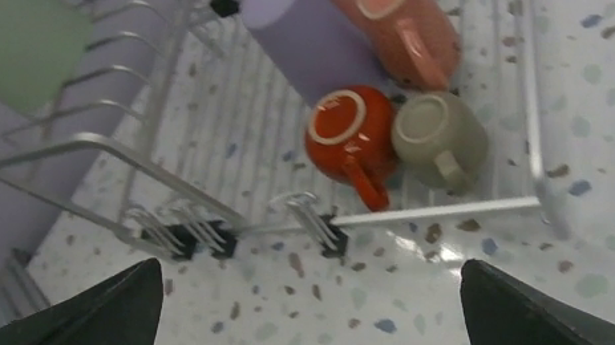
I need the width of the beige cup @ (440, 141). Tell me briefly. The beige cup @ (440, 141) is approximately 7.5 cm in width.
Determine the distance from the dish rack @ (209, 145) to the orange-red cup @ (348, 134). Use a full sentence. distance from the dish rack @ (209, 145) to the orange-red cup @ (348, 134) is roughly 29.7 cm
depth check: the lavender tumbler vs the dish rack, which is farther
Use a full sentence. Looking at the lavender tumbler and the dish rack, the one further back is the dish rack.
